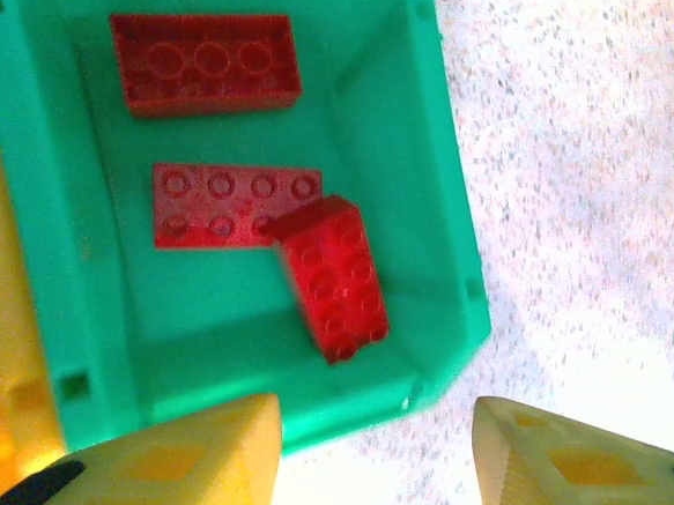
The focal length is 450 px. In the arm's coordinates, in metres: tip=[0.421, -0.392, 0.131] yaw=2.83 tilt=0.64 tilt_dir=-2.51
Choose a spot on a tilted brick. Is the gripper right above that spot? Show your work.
Tilted brick: at (333, 279)
Where the gripper would land: (275, 340)
Gap right in the image ≈ 0.015 m
Gap up in the image ≈ 0.028 m
Image right, in the arm's axes = (cos(yaw), sin(yaw)) = (cos(2.83), sin(2.83)) = (-0.952, 0.307)
Image up, in the arm's axes = (-sin(yaw), cos(yaw)) = (-0.307, -0.952)
Move = gap right × image right + gap up × image up = 0.015 × (-0.952, 0.307) + 0.028 × (-0.307, -0.952) = (-0.023, -0.022) m
Goal = tip + move = (0.421, -0.392) + (-0.023, -0.022) = (0.398, -0.414) m
Distance to move = √((-0.023)² + (-0.022)²) = 0.032 m
Lined up (within 0.02 m)? 0.032 ≥ 0.02, so no
